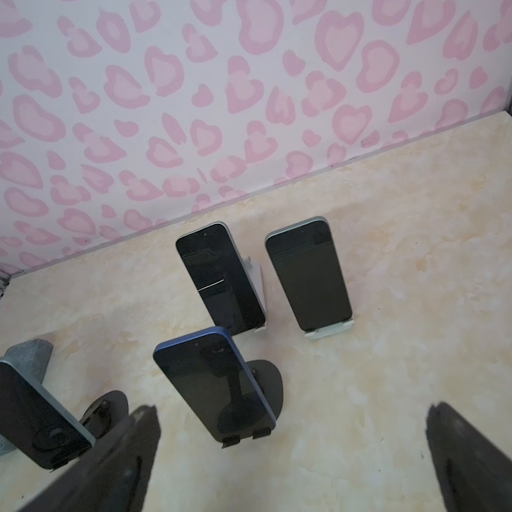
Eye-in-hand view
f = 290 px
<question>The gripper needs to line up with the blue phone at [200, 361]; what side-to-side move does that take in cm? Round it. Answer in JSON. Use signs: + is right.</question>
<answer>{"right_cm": -8}</answer>
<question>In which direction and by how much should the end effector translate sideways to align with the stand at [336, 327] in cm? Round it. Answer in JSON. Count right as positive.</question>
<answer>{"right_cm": 6}</answer>
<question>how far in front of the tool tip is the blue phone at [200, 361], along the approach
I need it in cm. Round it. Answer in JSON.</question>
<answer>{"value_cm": 13}</answer>
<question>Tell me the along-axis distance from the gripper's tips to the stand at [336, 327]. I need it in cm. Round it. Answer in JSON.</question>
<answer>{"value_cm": 24}</answer>
